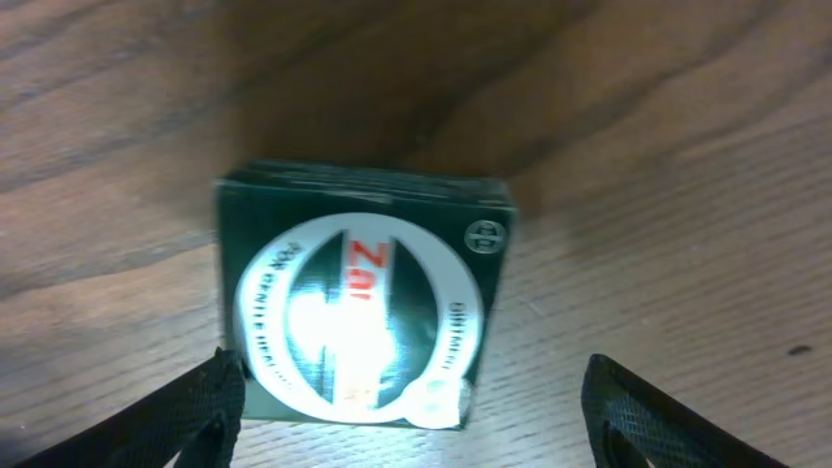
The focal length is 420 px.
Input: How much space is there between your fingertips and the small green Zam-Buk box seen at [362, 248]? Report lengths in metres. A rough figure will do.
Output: Something like 0.03 m.
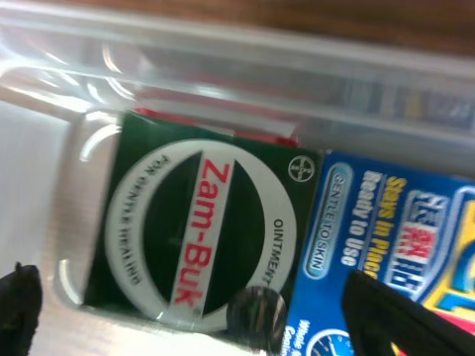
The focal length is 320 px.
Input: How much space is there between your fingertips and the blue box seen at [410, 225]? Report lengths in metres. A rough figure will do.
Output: Something like 0.08 m.
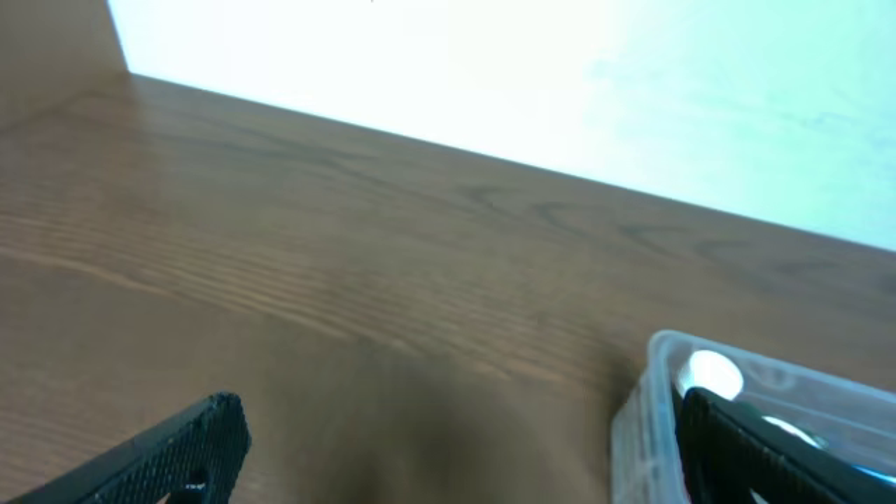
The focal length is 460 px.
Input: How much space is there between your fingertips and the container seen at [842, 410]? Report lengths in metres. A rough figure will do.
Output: Something like 0.35 m.
